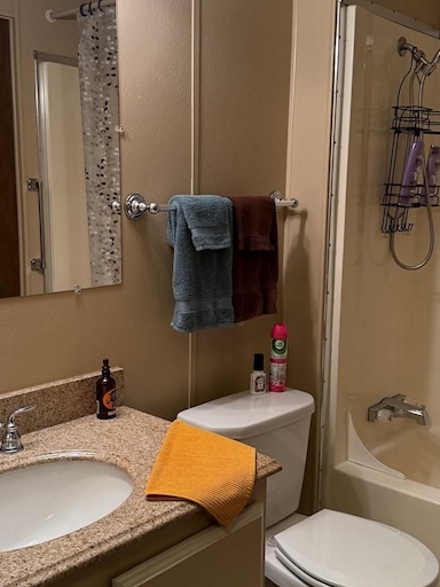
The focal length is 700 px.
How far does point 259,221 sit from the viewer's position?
6.76ft

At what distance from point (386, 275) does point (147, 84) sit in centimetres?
120

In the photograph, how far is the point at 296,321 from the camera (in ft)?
7.93

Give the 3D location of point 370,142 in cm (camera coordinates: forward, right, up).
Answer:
(239, 51, 51)

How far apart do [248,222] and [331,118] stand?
515 mm

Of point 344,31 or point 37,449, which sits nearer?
point 37,449

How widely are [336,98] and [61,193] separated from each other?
3.31ft

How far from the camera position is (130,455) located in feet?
5.05

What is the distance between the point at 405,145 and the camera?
2.55 m

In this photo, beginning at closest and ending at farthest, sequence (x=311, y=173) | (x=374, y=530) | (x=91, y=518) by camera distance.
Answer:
(x=91, y=518), (x=374, y=530), (x=311, y=173)

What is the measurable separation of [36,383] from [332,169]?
1179mm

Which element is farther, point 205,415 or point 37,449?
point 205,415

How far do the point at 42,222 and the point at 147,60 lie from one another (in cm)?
54

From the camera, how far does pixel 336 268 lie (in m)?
2.34

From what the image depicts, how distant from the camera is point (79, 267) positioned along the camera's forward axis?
1.79 m

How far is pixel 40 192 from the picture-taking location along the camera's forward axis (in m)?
1.68

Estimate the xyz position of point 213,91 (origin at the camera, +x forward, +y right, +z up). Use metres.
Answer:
(2.08, -0.02, 0.60)

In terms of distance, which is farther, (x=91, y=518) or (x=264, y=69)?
(x=264, y=69)

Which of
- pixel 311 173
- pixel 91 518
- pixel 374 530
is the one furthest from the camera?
pixel 311 173

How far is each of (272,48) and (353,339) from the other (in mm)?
1020

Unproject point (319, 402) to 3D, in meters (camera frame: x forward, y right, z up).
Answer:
(2.41, 0.34, -0.38)

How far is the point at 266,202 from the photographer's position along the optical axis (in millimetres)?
2086

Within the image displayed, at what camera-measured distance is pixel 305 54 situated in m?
2.30
